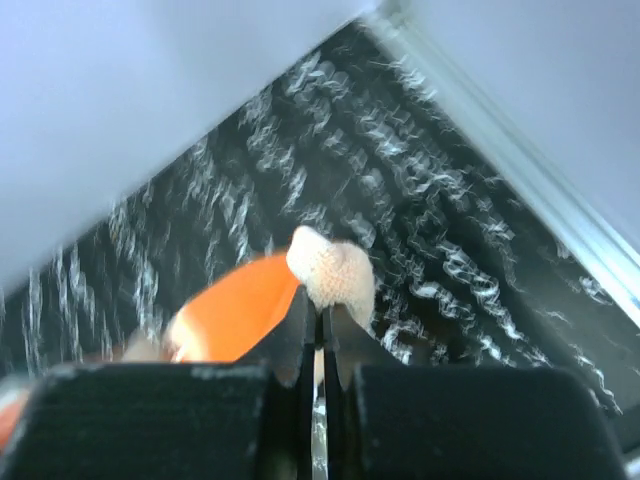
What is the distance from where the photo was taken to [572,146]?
475 mm

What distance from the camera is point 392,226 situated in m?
0.570

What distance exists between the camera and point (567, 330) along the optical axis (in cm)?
47.0

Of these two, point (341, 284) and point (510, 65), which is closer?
point (341, 284)

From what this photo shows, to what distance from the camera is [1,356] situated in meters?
0.770

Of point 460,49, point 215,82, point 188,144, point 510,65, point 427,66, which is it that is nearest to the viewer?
point 510,65

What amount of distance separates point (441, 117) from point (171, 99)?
436 millimetres

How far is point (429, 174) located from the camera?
568 mm

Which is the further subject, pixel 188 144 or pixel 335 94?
pixel 188 144

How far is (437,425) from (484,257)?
0.530 m

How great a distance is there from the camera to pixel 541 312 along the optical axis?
48.4cm

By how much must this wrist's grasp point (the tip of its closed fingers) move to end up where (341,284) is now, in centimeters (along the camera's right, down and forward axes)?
(0.8, -0.6, -1.5)

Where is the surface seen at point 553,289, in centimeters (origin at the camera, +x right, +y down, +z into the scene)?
(28.7, 5.6, 48.5)

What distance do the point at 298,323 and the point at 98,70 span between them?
0.597 m

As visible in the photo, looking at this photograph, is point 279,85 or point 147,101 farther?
point 279,85

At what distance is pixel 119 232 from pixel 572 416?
81.9 cm

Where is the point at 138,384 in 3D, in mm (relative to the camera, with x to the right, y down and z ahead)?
(-16, 12, 33)

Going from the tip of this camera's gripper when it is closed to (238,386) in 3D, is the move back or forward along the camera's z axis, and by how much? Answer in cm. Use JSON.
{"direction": "back", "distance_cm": 11.6}

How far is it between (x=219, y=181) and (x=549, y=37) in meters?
0.518

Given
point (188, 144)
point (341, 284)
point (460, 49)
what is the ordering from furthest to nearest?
point (188, 144)
point (460, 49)
point (341, 284)

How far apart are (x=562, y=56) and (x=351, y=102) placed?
12.50 inches

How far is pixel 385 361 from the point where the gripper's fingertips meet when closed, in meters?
0.072

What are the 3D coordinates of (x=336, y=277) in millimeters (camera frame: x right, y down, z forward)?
(4, 11, 135)

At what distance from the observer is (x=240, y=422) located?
32mm

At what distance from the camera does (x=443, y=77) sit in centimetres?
59.8

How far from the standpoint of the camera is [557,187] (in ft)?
1.676

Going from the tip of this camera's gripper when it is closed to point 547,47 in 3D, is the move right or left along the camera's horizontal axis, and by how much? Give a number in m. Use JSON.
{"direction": "right", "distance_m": 0.233}
